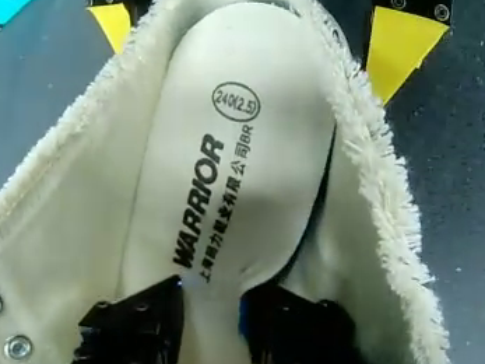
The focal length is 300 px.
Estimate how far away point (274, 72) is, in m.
0.08
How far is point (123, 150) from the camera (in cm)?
8.7
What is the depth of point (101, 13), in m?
0.09
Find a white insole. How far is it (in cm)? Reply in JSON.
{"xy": [239, 137], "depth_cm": 8.9}
